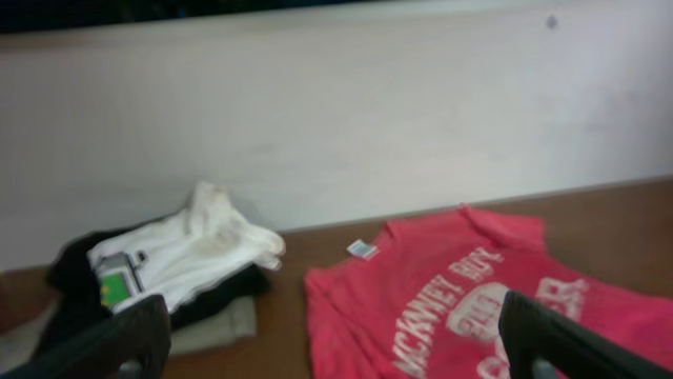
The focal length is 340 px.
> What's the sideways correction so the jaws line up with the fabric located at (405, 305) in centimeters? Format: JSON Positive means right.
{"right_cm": 9.0}
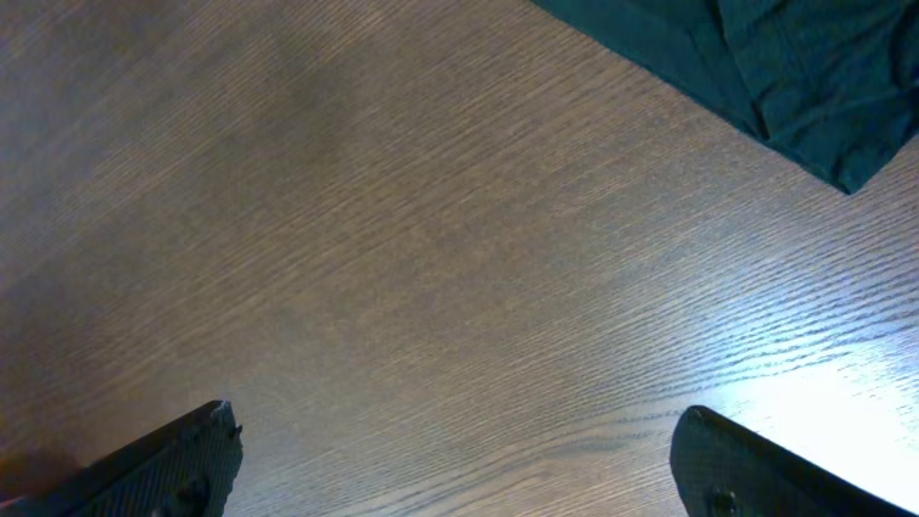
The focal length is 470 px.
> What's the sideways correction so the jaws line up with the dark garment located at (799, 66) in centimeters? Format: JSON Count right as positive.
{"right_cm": 16.5}
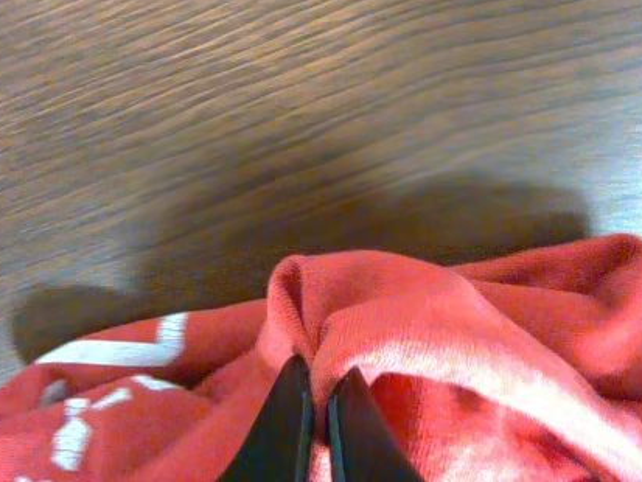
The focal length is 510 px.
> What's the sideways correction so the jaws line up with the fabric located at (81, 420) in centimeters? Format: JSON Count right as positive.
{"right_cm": -6.6}
